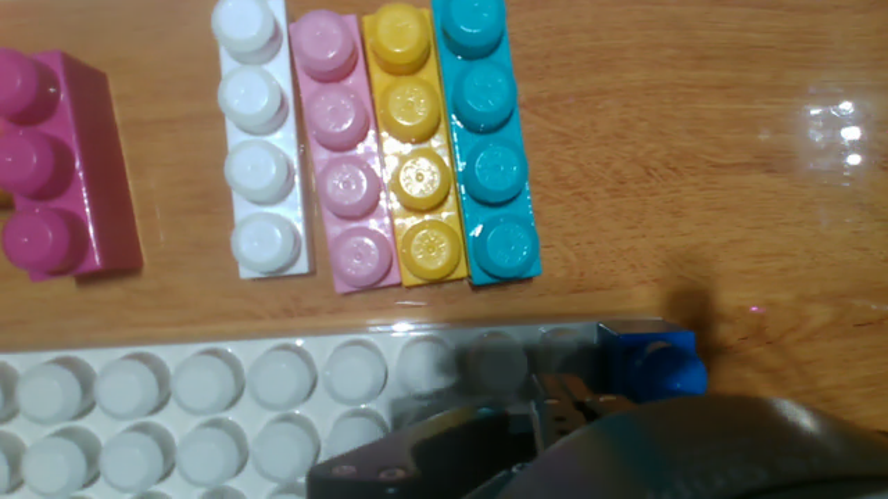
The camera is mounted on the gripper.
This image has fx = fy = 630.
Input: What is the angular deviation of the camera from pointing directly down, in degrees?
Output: 2
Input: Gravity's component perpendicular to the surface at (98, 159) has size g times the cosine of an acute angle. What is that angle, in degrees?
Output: 88
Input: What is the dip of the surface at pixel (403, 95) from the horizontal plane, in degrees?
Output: 6
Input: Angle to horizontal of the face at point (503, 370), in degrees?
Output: 5
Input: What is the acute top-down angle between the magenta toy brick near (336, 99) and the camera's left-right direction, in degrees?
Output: 80
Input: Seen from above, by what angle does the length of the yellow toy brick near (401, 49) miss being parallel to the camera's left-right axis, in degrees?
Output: 82
